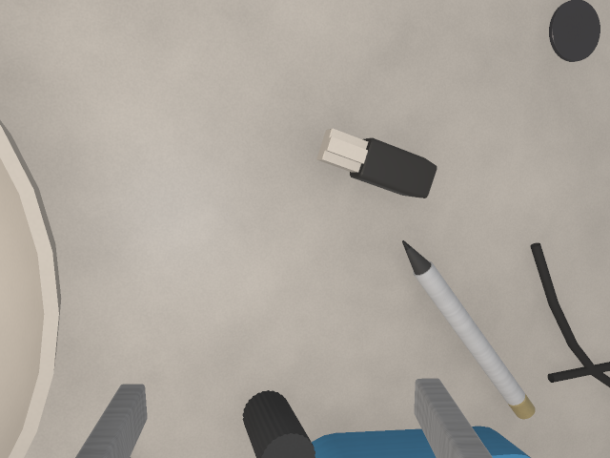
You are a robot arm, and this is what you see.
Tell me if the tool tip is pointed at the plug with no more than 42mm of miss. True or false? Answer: false
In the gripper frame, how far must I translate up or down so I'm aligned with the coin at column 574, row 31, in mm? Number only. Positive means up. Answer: +130
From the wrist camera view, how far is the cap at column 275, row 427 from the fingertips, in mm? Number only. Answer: 9
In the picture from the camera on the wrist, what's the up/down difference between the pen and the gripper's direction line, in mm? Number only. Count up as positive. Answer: +8
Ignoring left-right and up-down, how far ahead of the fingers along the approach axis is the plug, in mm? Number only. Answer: 27
